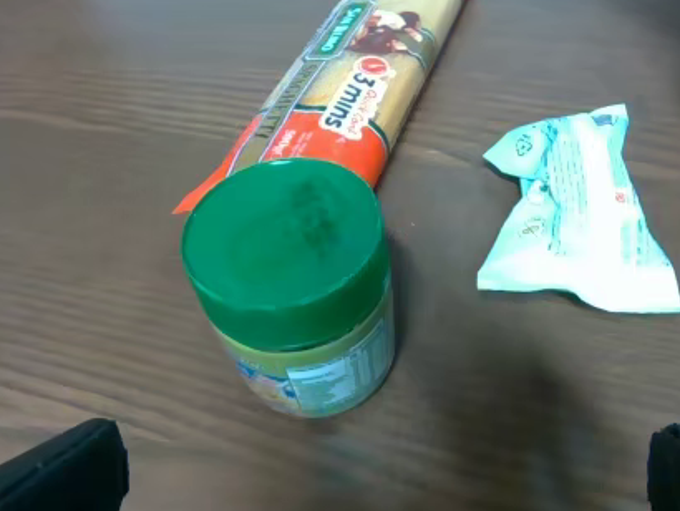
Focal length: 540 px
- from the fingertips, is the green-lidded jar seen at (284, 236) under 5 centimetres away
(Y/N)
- N
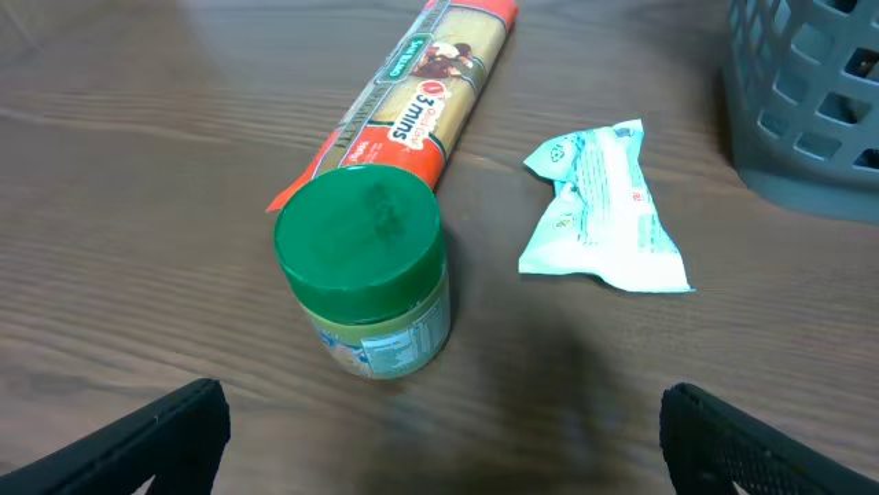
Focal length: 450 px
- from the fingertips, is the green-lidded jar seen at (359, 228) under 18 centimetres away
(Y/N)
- Y
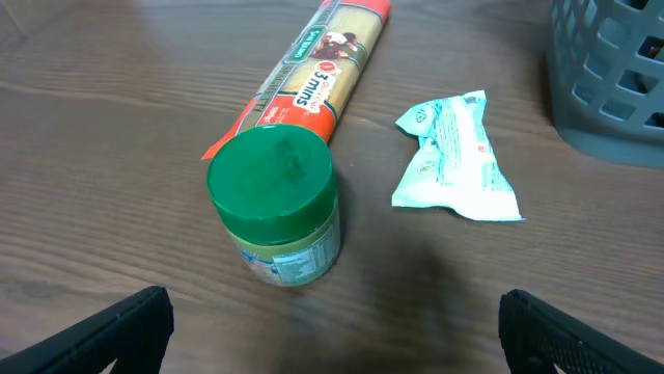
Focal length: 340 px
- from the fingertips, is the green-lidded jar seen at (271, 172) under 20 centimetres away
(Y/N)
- Y
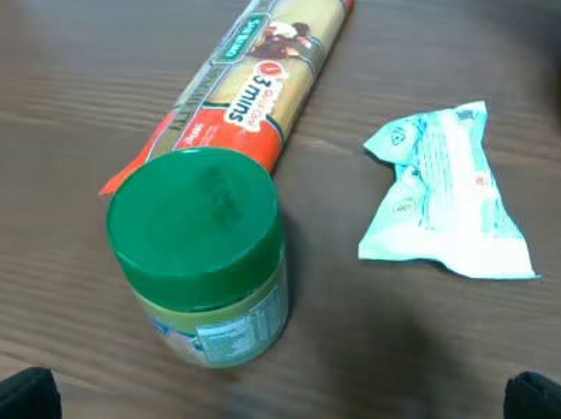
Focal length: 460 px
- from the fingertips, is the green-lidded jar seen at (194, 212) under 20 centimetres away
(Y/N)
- Y
